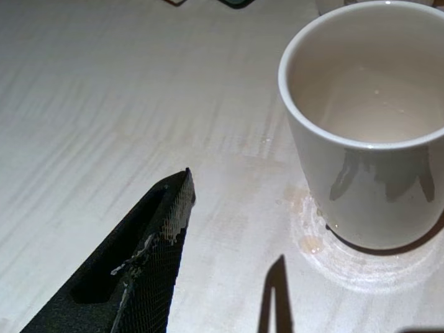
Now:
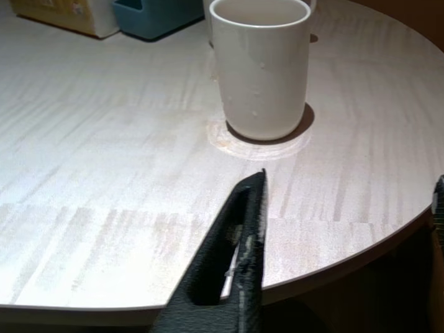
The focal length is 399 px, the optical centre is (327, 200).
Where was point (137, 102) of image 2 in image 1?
[205, 139]
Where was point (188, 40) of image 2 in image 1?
[288, 2]
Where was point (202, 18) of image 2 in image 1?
out of view
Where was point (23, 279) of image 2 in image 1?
out of view
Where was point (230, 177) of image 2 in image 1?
[314, 326]
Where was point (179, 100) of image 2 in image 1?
[260, 138]
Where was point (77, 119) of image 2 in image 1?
[130, 170]
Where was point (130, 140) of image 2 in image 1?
hidden
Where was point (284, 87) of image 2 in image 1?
[414, 213]
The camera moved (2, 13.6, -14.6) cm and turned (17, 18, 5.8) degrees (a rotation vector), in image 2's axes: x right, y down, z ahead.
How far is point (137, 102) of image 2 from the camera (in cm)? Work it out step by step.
In image 1: (205, 139)
Lens distortion: small
Corrected for the turn = (205, 139) rotated by (-17, -18, -5.8) degrees = (46, 281)
Disparity in y = 281 − 102 = 179 px
Pixels from centre = 281 − 200 = 81 px
Depth = (focal length × move down − pixels from centre × move ahead) / disparity = (399 × 13.6 − 81 × (-14.6)) / 179 = (5426.4 − (-1182.6)) / 179 = 6609 / 179 = 36.9 cm
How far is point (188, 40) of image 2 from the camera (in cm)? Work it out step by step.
In image 1: (288, 2)
Lens distortion: small
Corrected for the turn = (288, 2) rotated by (-17, -18, -5.8) degrees = (148, 135)
Disparity in y = 135 − 40 = 95 px
Pixels from centre = 135 − 200 = -65 px
Depth = (focal length × move down − pixels from centre × move ahead) / disparity = (399 × 13.6 − (-65) × (-14.6)) / 95 = (5426.4 − 949) / 95 = 4477.4 / 95 = 47.1 cm
